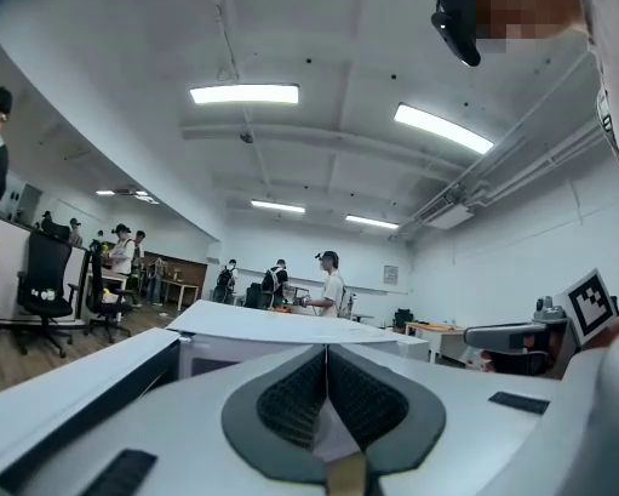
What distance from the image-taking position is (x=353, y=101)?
6.630 ft

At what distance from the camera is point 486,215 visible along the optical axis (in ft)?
8.072

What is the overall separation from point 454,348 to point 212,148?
599.8 centimetres

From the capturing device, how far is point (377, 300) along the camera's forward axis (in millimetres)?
4685

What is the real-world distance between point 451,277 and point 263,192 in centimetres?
460.9

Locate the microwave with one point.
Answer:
(262, 329)

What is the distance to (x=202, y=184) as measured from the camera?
365.9 centimetres

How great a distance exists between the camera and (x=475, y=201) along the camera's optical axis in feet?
7.458

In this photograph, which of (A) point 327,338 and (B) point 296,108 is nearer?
(A) point 327,338

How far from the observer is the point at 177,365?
5.54 inches

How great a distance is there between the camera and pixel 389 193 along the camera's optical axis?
3698 millimetres

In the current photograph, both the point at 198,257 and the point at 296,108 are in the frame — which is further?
the point at 198,257

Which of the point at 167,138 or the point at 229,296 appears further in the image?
the point at 229,296

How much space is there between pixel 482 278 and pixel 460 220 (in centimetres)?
122.1

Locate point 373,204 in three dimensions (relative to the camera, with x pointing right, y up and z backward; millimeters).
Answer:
(1514, 1049, -4112)

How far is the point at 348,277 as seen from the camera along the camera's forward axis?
484.3 cm

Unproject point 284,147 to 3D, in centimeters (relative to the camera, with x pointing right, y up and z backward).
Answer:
(-46.6, 178.2, -300.9)

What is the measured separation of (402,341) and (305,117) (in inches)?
118.28
